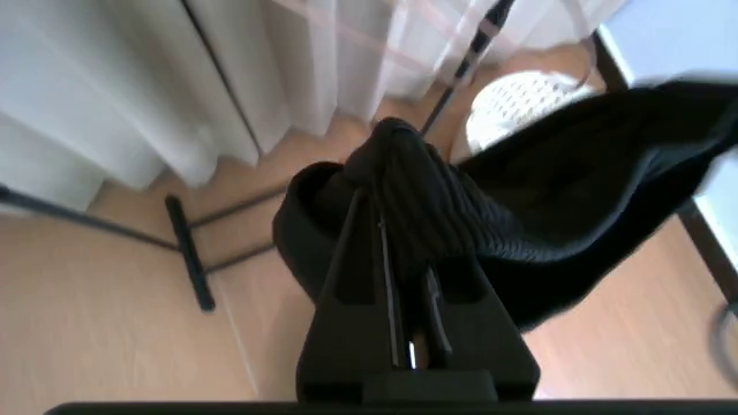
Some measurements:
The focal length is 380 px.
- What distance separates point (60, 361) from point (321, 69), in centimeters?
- 117.6 centimeters.
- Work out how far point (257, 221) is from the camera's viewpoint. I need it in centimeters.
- 131.1 centimeters.
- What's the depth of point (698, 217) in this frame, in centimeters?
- 139.9 centimeters.
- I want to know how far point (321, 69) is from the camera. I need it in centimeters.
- 101.6 centimeters.
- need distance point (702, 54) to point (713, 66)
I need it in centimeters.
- 5.0 centimeters.
